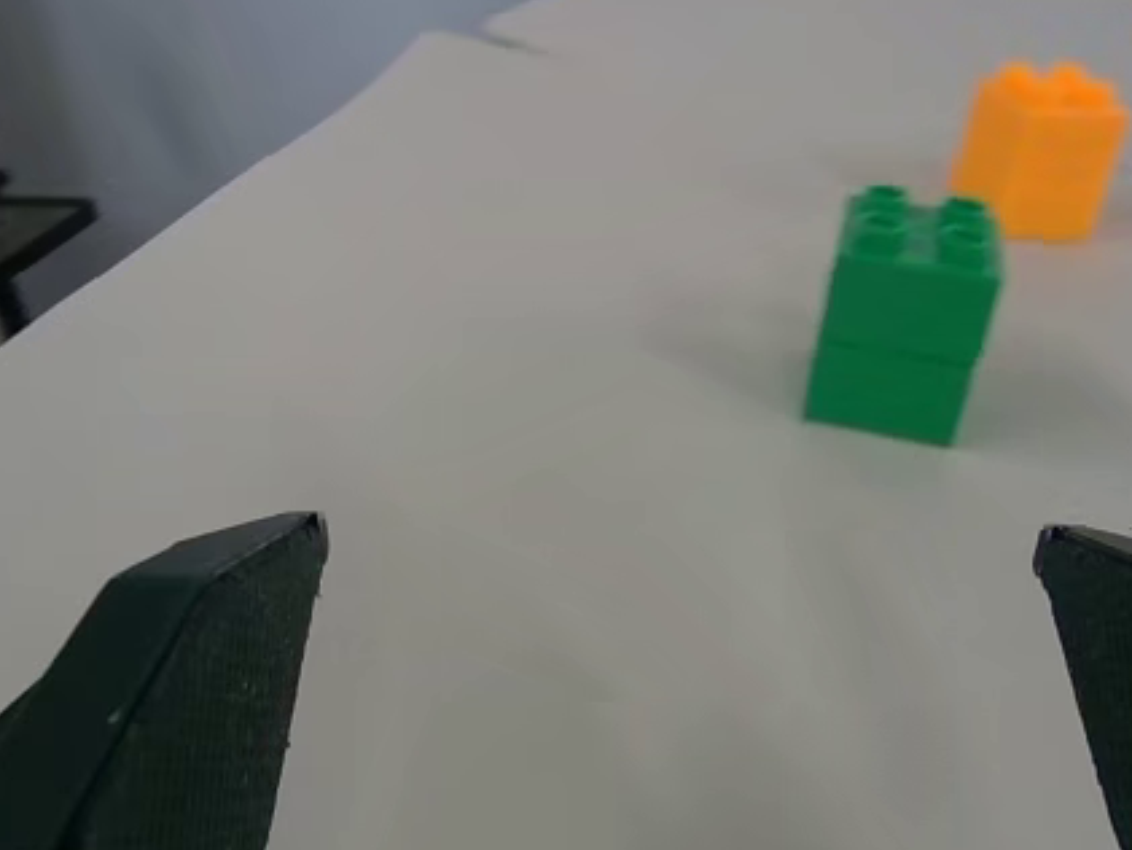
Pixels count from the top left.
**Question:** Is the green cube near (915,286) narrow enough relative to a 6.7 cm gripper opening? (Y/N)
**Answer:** Y

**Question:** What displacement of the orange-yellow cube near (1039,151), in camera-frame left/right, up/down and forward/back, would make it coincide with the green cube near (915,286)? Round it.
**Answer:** left by 6 cm / down by 5 cm / back by 8 cm

